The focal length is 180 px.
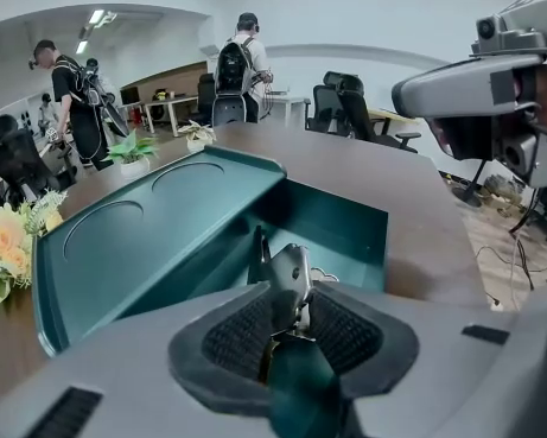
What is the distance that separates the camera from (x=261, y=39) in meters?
1.748

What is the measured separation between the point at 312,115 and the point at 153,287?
8.704ft

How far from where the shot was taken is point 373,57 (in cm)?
140.4

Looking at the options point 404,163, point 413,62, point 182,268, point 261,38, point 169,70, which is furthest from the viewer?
point 169,70

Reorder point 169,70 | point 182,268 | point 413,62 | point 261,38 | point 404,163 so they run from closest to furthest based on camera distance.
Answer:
point 182,268 → point 404,163 → point 413,62 → point 261,38 → point 169,70

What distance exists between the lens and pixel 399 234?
0.707 ft

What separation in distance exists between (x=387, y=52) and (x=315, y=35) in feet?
3.028

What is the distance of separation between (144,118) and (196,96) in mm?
2315

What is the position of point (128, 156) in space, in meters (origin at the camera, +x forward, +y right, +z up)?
(0.276, -0.277, 0.109)

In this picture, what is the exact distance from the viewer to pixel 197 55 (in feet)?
7.463

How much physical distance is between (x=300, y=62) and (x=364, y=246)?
2.697 m

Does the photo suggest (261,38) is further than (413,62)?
Yes

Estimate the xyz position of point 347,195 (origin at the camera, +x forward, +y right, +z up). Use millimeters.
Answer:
(288, 125, 38)

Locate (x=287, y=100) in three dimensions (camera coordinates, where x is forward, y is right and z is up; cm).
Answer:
(186.3, 16.0, 143.2)

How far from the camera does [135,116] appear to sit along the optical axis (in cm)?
409.9

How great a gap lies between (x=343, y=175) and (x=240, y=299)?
32.7 centimetres

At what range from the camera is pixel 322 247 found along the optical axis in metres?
0.202

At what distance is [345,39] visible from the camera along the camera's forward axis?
1.370 meters

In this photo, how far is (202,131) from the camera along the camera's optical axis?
1.230 ft

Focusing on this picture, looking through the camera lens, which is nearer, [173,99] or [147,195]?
[147,195]

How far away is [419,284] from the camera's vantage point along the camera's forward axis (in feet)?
0.523

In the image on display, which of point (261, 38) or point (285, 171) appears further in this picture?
point (261, 38)

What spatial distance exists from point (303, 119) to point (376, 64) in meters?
1.276
